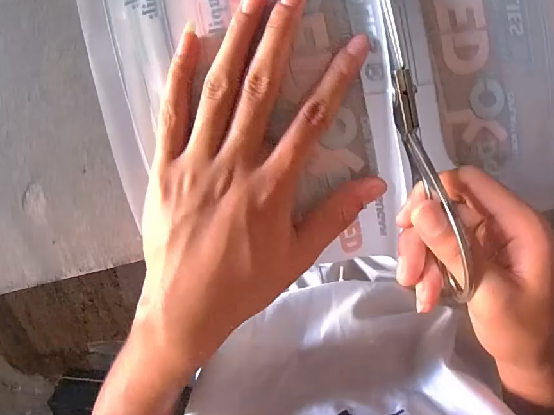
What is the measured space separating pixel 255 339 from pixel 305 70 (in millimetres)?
252

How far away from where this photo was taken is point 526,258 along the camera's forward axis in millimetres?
176

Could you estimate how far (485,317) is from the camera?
182 mm

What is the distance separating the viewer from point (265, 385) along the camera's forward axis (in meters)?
0.330

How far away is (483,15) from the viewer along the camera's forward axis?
19.5 centimetres

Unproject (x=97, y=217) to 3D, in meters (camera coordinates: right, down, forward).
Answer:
(-0.119, 0.006, 0.242)

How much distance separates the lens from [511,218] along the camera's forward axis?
18.3cm

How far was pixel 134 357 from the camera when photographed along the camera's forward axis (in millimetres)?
246

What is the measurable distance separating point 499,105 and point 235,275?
0.188 m

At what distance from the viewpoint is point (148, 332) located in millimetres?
228

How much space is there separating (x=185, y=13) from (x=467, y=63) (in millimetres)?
166

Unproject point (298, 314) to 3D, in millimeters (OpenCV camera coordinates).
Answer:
(20, 106, 384)

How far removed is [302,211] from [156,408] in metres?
0.197

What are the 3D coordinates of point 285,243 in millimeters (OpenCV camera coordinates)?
(5, 20, 220)

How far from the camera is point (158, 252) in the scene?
0.221m

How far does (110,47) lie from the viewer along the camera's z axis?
0.674 ft
